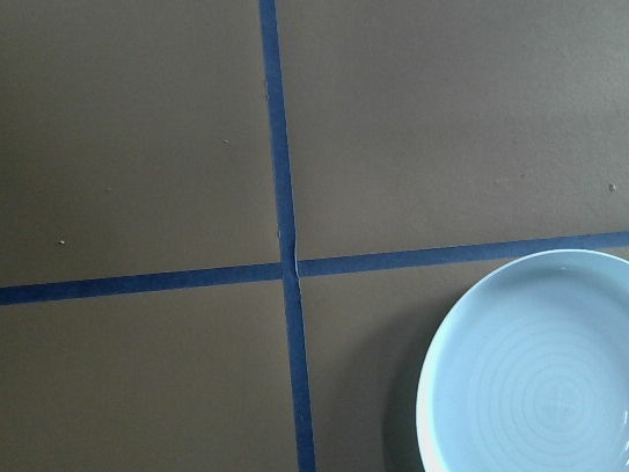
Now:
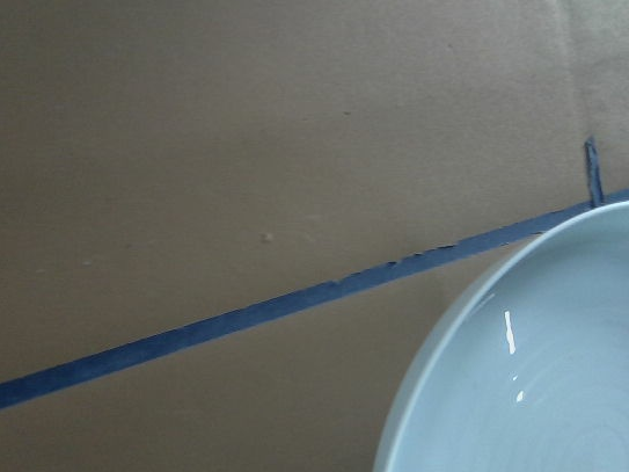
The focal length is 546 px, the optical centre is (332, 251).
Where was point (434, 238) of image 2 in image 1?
out of view
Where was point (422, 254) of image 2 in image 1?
out of view
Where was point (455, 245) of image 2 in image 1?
out of view
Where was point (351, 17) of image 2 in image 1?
out of view
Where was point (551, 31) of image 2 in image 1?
out of view
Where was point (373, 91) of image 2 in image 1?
out of view
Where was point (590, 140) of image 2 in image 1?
out of view
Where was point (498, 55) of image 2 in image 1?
out of view
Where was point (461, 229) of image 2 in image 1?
out of view
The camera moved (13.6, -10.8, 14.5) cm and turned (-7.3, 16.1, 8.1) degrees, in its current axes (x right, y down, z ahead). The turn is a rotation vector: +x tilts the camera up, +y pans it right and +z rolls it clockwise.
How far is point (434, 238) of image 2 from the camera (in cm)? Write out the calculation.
Match in image 1: out of view, so can't triangulate
Estimated depth ~ 26.9 cm
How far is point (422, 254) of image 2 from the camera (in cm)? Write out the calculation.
Match in image 1: out of view, so can't triangulate
Estimated depth ~ 26.6 cm
